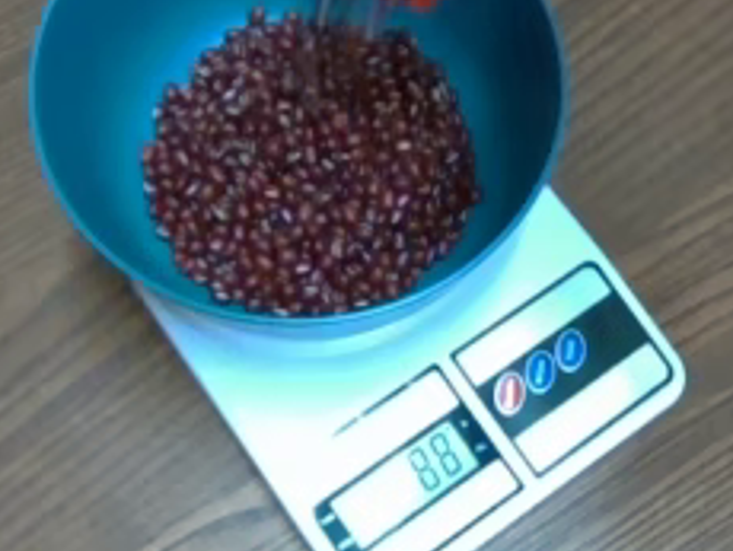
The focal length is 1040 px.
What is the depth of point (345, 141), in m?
0.37
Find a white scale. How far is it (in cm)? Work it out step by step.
Pixel: (419, 425)
Opposite edges: (255, 462), (585, 234)
Span in the image = sqrt((585 - 255)**2 + (462 - 234)**2) = 401 px
True span ~ 15.1 cm
Depth = focal length * true span / span in the image = 1040 * 15.1 / 401 = 39.2 cm
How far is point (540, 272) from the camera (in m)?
0.39
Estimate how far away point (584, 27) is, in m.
0.46
